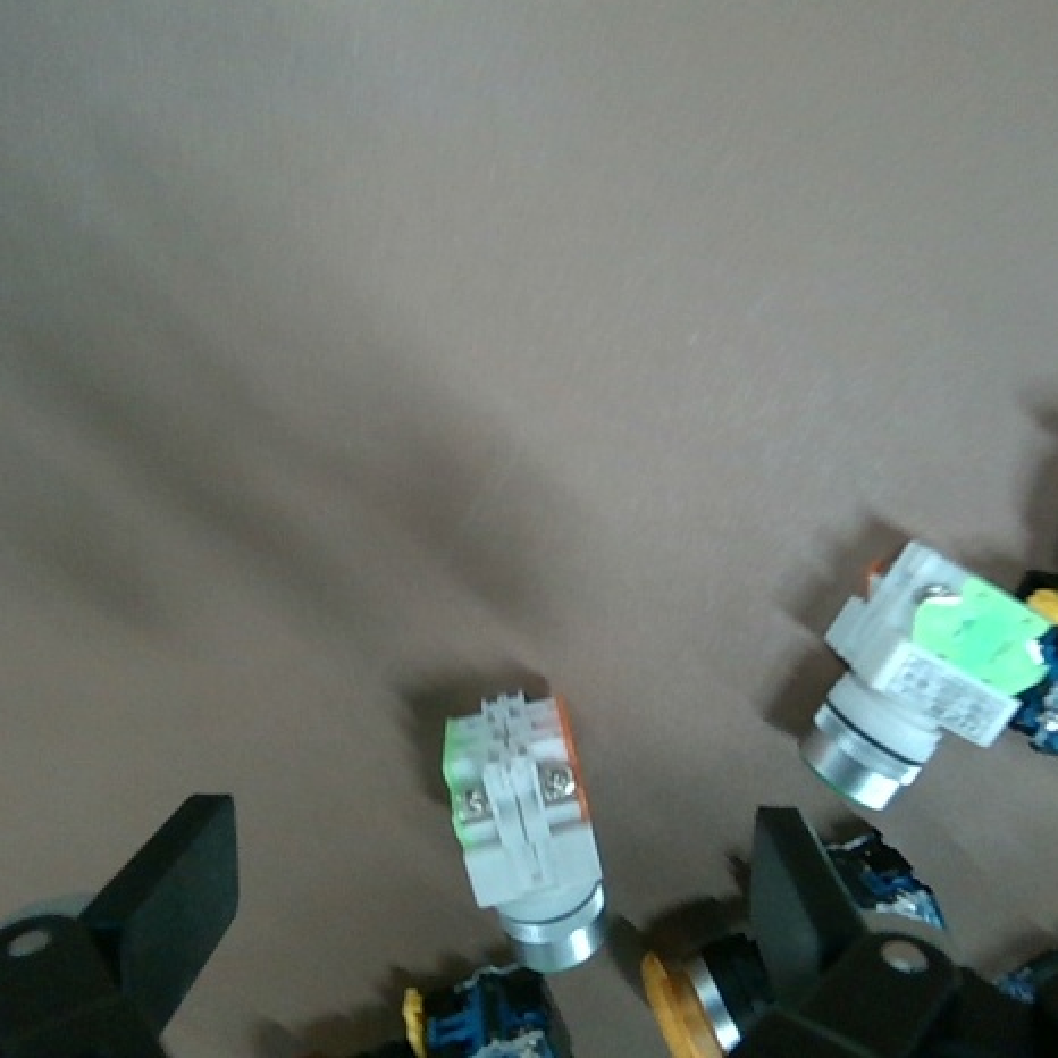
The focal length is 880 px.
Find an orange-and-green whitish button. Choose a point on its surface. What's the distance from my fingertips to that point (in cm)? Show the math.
Where the fingertips would meet: pixel (496, 855), depth ≈ 16.4 cm
Orange-and-green whitish button: pixel (521, 820), depth ≈ 19.5 cm
Forward = object depth - fingertip depth = 19.5 - 16.4 = 3.1 cm
Right of the fingertips ≈ 0.3 cm
Down from the fingertips ≈ 0.4 cm
Straight-line distance = √(forward² + right² + down²) = √(3.1² + 0.3² + 0.4²) = 3.1 cm
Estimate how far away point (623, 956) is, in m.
0.252
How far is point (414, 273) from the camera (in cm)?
19.8
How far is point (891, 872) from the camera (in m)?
0.232
